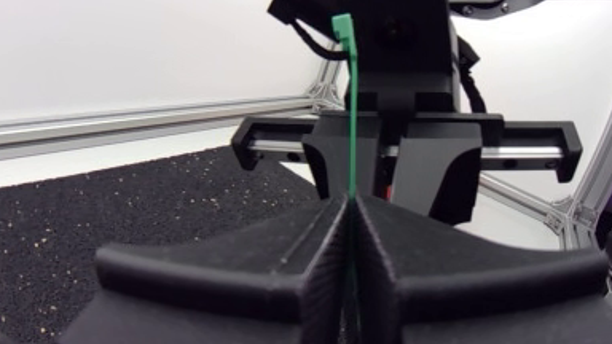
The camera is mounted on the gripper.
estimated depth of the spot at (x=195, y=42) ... 59.5 centimeters
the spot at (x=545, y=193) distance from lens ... 69.7 centimeters
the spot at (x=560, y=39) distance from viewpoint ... 59.9 centimeters
